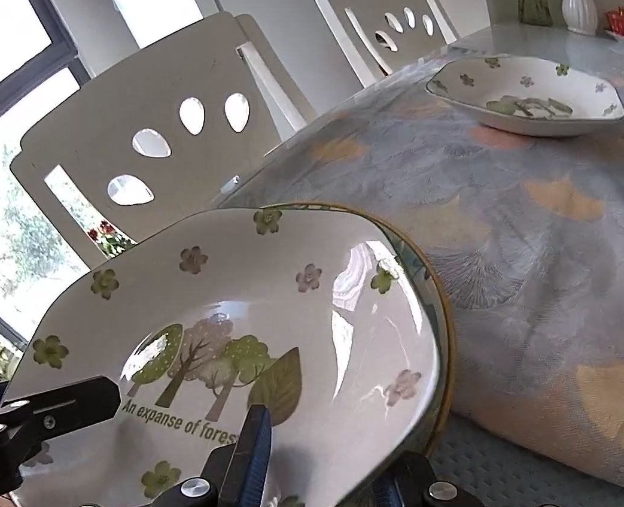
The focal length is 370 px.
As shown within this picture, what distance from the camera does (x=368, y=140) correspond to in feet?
1.071

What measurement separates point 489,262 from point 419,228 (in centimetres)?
5.1

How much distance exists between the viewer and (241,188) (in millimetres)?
333

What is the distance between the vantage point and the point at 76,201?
35.9 cm

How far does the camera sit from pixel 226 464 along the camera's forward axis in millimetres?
83

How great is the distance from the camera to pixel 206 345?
0.553 feet

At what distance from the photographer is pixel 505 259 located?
18.2 centimetres

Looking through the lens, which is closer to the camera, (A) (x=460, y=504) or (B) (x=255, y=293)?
(A) (x=460, y=504)

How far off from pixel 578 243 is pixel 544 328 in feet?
0.225

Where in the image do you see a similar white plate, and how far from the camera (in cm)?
(529, 95), 32.7 cm

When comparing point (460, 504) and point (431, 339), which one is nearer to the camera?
point (460, 504)

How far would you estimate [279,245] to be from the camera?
194 millimetres

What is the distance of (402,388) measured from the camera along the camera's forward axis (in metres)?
0.105

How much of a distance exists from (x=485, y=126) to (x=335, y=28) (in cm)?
36.7

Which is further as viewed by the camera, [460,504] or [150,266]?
[150,266]

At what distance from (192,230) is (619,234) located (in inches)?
10.26

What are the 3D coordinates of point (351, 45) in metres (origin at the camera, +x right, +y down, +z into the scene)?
(0.064, -0.350, 0.543)

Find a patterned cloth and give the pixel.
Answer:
(577,260)

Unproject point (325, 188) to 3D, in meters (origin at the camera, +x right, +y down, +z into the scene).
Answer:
(0.010, -0.051, 0.285)
